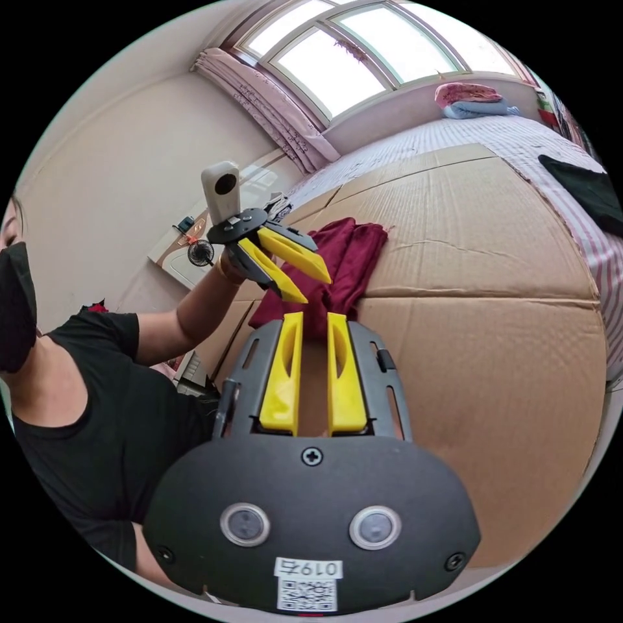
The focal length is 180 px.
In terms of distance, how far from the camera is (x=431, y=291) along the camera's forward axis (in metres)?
0.240

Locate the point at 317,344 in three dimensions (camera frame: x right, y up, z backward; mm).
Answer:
(8, -50, -324)

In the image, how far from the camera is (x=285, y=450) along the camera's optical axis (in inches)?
1.79

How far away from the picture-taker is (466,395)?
0.467ft

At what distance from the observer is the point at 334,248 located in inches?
16.67

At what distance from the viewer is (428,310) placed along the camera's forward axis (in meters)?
0.229

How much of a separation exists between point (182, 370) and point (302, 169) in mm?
3342

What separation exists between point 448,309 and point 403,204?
392 mm

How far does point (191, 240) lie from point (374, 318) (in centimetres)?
208.5

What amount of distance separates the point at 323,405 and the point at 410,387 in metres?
0.126

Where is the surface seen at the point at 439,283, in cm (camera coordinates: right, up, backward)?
(19.3, 5.0, -23.8)

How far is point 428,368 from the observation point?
18.8 cm

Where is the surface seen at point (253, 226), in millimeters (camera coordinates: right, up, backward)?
(-71, 106, -196)

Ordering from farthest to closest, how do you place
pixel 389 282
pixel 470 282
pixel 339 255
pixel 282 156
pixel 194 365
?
pixel 282 156
pixel 194 365
pixel 339 255
pixel 389 282
pixel 470 282

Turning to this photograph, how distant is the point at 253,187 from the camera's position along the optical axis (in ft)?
6.938

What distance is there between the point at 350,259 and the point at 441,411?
32.4 centimetres

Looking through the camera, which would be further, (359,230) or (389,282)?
(359,230)

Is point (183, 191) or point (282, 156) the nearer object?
point (183, 191)

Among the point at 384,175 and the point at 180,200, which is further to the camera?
the point at 180,200

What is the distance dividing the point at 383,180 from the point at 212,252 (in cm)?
146.2

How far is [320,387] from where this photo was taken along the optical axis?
26.9cm

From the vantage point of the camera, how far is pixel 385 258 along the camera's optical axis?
34.9 centimetres

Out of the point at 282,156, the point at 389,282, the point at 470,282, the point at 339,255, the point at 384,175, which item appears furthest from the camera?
the point at 282,156
